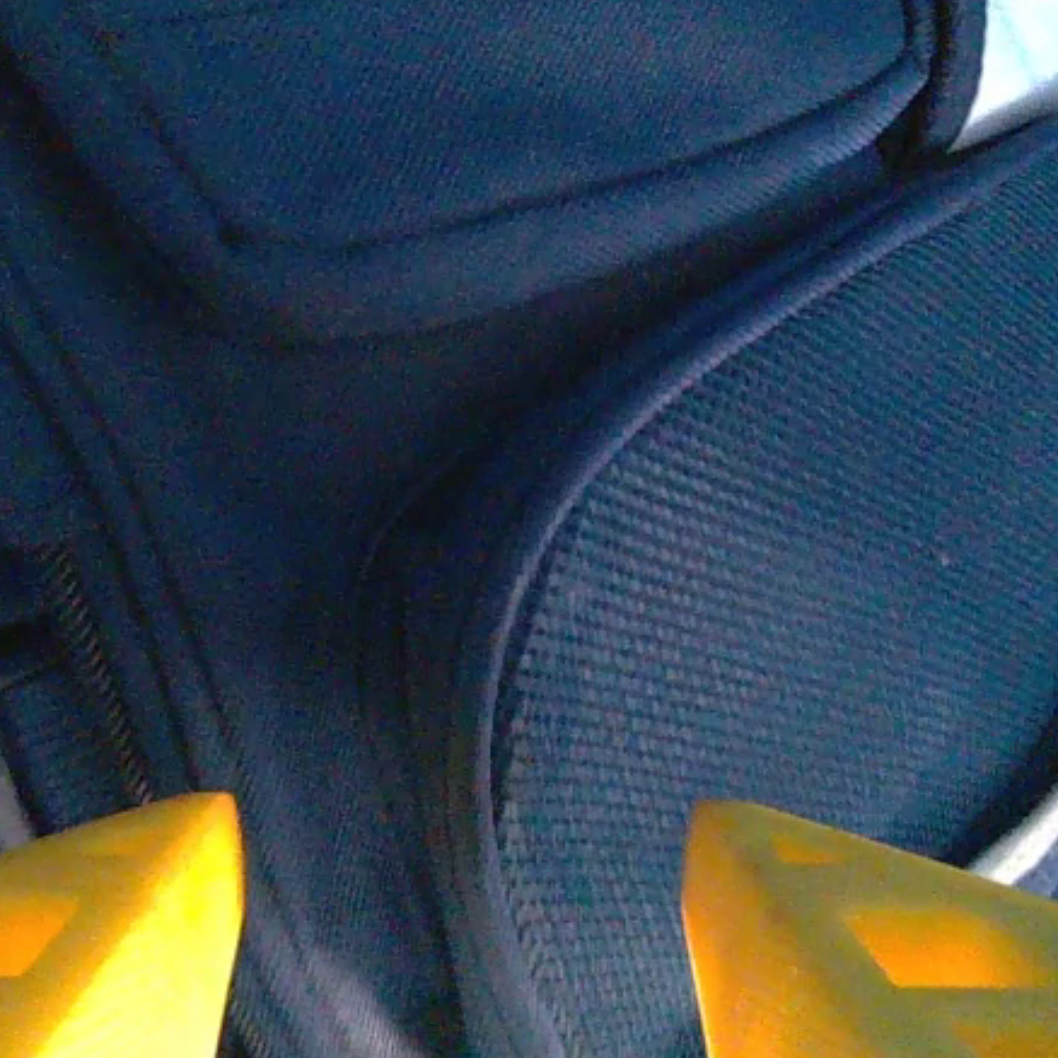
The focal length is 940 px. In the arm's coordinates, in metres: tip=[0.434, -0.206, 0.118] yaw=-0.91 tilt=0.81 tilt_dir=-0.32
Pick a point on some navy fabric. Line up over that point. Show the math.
Navy fabric: pixel (822, 564)
Where the gripper would land: (369, 803)
Gap right in the image ≈ 0.062 m
Gap up in the image ≈ 0.024 m
Image right, in the arm's axes = (cos(yaw), sin(yaw)) = (cos(-0.91), sin(-0.91)) = (0.614, -0.790)
Image up, in the arm's axes = (-sin(yaw), cos(yaw)) = (0.790, 0.614)
Move = gap right × image right + gap up × image up = 0.062 × (0.614, -0.790) + 0.024 × (0.790, 0.614) = (0.057, -0.034) m
Goal = tip + move = (0.434, -0.206) + (0.057, -0.034) = (0.491, -0.240) m
Distance to move = √(0.057² + (-0.034)²) = 0.066 m
Lined up before the move (within 0.02 m)? 0.066 ≥ 0.02, so no
